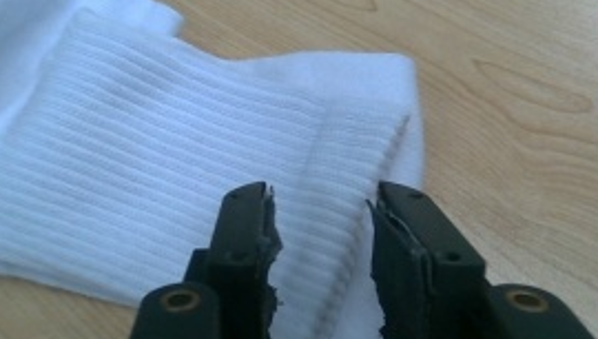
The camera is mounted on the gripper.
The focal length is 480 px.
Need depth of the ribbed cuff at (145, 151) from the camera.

around 13.6 centimetres

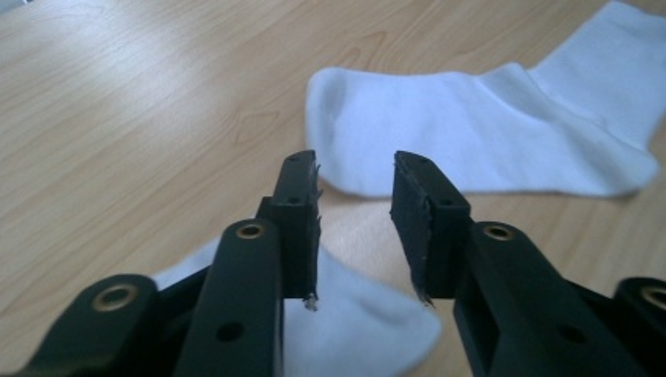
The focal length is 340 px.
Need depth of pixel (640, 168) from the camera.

around 17.9 centimetres

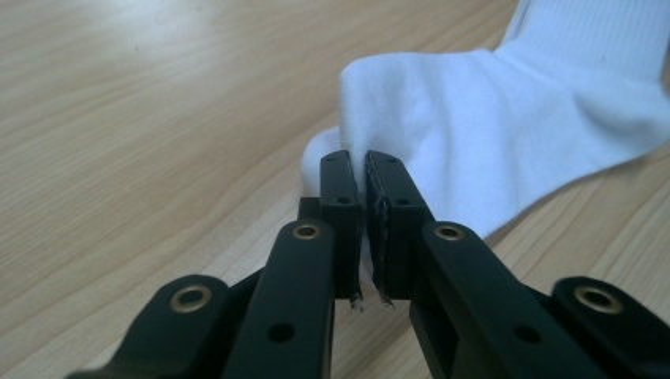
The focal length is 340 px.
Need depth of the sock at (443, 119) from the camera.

around 14.7 centimetres

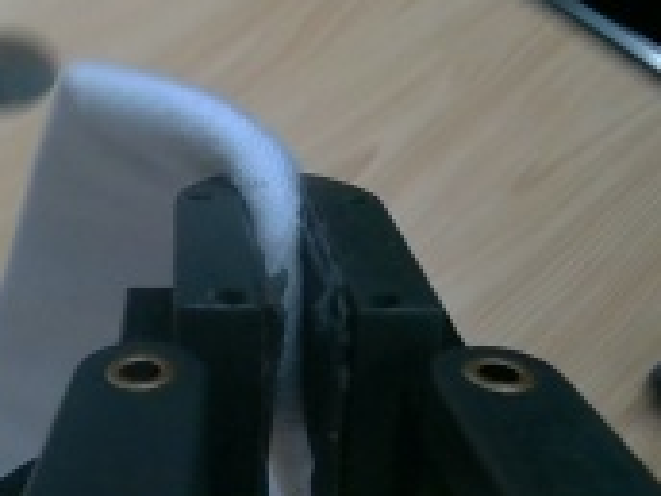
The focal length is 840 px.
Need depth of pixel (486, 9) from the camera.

around 44.3 centimetres

